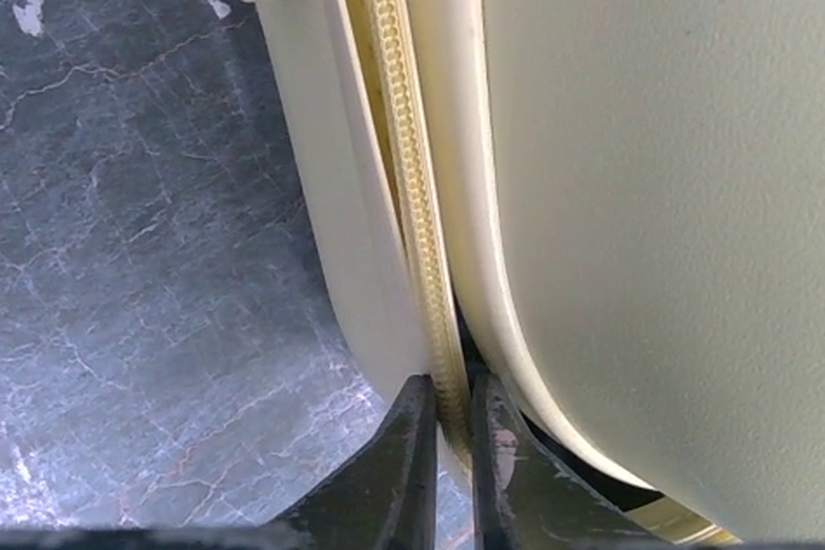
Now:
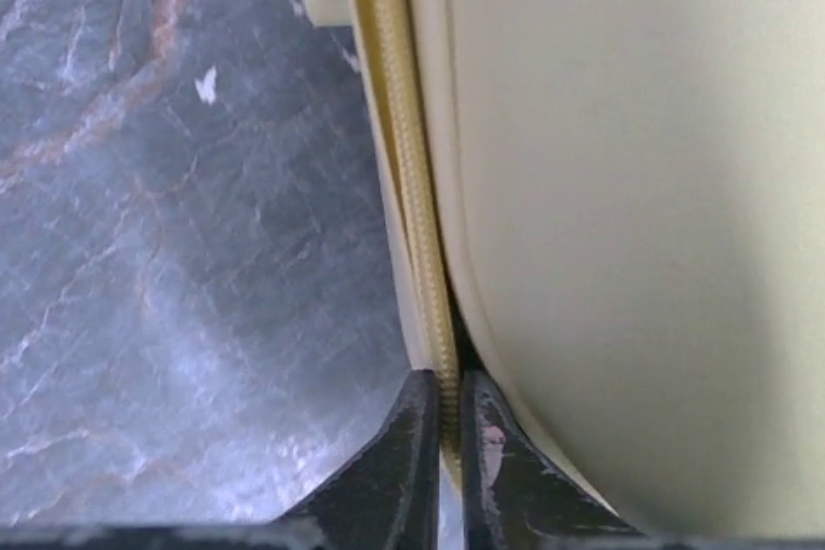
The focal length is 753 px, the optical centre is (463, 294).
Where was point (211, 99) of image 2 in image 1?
[35, 32]
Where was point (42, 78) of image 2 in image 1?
out of view
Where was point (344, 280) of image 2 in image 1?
[197, 257]
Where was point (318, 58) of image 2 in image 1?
out of view
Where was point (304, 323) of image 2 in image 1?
[148, 307]
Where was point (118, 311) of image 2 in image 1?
out of view
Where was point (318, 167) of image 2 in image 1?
[171, 127]
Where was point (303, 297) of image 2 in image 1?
[147, 277]
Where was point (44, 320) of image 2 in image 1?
out of view
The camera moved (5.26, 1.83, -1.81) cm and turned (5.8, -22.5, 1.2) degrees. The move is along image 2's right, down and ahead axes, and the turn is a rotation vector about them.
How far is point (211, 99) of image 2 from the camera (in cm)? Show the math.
Same point in image 1: (35, 32)
Lens distortion: small
With the camera's turn undone = (35, 32) rotated by (-5.8, 22.5, -1.2) degrees = (372, 147)
Parallax in x = 372 − 211 = 161 px
Pixels from centre = 372 − 463 = -91 px
Depth = (focal length × move right − pixels from centre × move ahead) / parallax = (753 × 5.26 − (-91) × (-1.81)) / 161 = (3960.78 − 164.71) / 161 = 3796.07 / 161 = 23.6 cm
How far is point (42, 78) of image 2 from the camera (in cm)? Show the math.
Same point in image 1: out of view, so can't triangulate
Depth ≈ 22.9 cm
